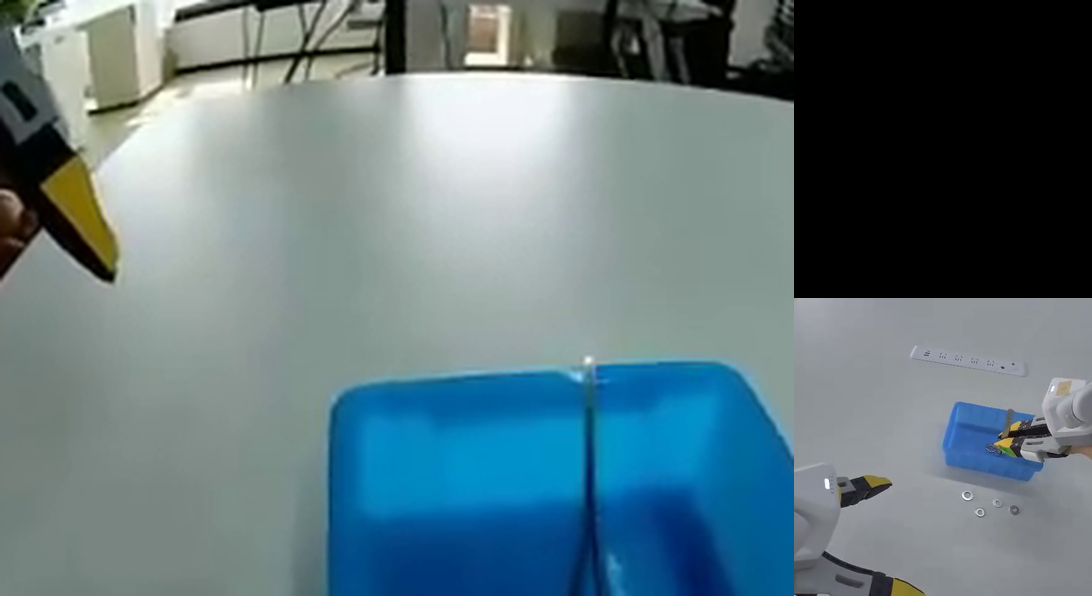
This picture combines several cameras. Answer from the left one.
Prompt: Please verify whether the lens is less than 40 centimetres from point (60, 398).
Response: yes

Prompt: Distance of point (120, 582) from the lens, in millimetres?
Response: 183 millimetres

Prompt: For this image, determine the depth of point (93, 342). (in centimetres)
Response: 30.0 centimetres

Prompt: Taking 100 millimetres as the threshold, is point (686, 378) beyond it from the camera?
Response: yes

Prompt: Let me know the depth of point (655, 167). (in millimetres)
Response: 446 millimetres

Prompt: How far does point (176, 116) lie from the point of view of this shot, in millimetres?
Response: 639 millimetres

